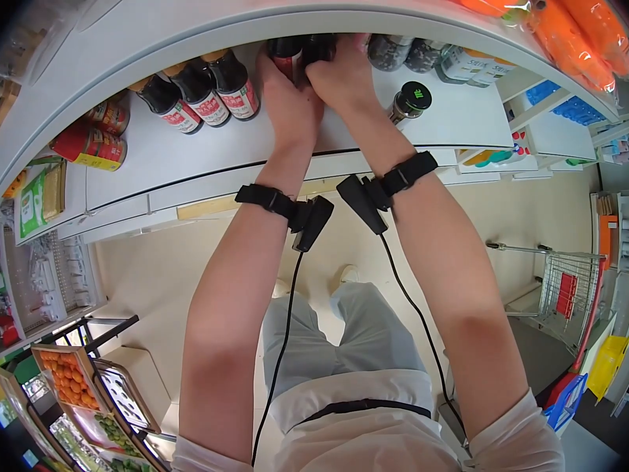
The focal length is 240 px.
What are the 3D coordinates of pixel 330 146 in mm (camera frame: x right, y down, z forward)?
(23, -127, 329)

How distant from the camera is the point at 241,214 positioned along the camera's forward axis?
0.266m

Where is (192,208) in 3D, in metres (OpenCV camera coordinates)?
(-0.420, -0.092, 0.760)

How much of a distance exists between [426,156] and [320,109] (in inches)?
5.42

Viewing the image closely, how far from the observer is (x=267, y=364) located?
55.3cm

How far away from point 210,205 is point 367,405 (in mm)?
741

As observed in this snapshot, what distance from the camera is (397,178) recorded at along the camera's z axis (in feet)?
0.755

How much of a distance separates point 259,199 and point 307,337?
481 millimetres

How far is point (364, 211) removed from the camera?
0.832ft

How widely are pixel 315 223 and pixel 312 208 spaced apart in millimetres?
19

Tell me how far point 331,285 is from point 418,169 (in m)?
1.105

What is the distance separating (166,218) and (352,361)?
2.445ft

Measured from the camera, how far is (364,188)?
246 millimetres

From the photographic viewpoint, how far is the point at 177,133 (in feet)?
1.065

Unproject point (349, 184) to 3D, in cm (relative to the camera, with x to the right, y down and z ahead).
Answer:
(3.7, -5.6, 25.5)

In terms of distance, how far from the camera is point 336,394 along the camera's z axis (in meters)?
0.406

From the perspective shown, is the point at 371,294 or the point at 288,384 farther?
the point at 371,294

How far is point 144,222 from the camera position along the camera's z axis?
76.7 cm

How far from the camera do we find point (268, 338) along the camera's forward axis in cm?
65.0
